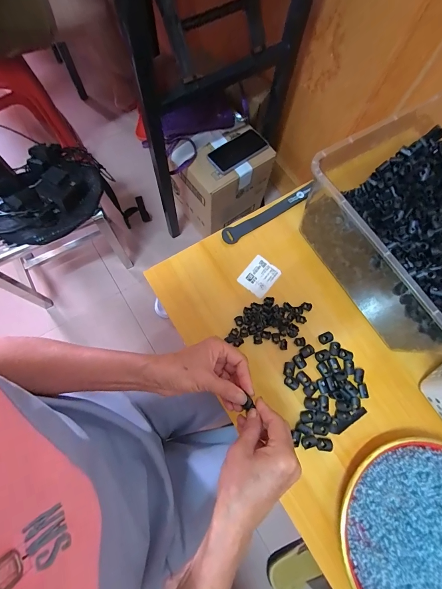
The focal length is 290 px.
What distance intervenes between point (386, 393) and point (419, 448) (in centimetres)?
7.4

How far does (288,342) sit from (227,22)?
0.642 metres

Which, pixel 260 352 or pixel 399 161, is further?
pixel 399 161

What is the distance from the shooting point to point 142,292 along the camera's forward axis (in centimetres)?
96.2

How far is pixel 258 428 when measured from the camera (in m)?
0.310

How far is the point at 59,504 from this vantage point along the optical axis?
207 mm

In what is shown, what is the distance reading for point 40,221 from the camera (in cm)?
66.6

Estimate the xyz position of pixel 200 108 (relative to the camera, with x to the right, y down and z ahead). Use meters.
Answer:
(-0.054, -0.490, 0.754)

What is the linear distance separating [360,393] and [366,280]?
163 mm

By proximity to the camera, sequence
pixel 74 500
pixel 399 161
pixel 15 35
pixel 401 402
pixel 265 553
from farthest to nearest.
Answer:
pixel 265 553, pixel 15 35, pixel 399 161, pixel 401 402, pixel 74 500

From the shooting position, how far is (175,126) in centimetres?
77.1

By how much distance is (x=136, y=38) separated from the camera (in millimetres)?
621

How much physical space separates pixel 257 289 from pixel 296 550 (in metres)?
0.749

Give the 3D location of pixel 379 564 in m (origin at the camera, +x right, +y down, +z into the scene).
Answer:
(0.187, 0.318, 0.338)

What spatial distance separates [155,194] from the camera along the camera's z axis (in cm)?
110.1

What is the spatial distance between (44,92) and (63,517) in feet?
3.562

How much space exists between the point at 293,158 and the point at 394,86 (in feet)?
1.198

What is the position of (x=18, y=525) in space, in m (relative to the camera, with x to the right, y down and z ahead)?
(-0.131, 0.150, 0.186)

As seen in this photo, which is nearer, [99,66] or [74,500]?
[74,500]

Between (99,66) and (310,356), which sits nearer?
(310,356)

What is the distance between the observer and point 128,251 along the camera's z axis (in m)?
1.030

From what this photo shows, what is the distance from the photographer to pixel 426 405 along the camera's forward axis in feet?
1.349

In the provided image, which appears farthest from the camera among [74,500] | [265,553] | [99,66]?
[99,66]
